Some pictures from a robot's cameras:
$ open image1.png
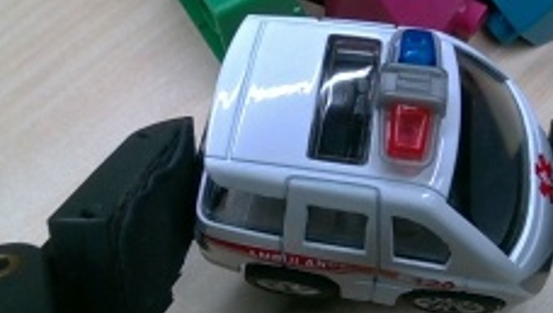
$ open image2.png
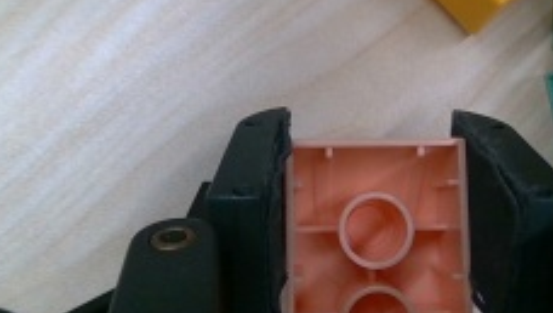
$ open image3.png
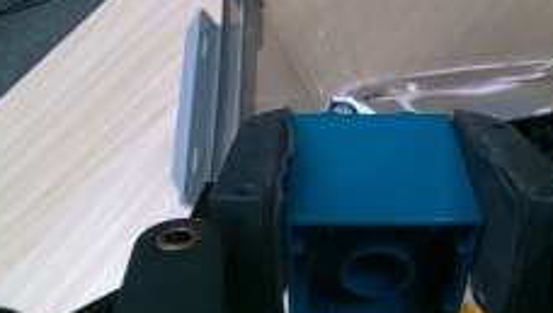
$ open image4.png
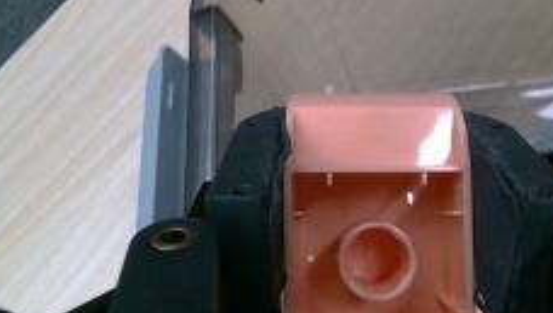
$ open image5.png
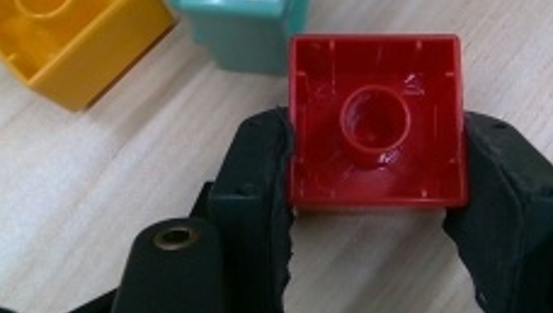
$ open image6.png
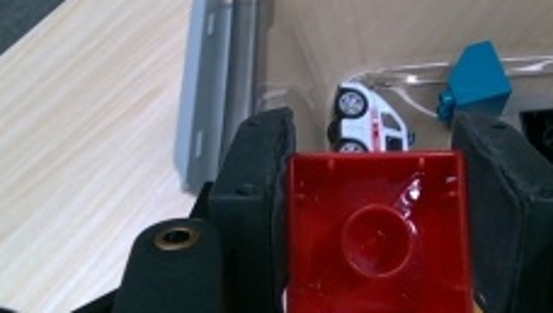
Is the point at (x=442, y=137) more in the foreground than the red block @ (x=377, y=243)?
No.
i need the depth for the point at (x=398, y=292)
I'd say 86 mm.
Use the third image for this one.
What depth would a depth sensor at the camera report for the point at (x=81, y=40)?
I'd say 412 mm.
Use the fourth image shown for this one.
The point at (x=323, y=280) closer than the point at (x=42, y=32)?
Yes.
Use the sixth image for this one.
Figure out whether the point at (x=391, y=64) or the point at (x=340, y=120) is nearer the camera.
That's the point at (x=340, y=120).
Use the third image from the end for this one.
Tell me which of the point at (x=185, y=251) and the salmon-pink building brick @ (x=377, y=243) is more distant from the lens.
It would be the salmon-pink building brick @ (x=377, y=243).
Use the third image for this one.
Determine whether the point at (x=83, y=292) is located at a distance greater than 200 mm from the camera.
Yes.
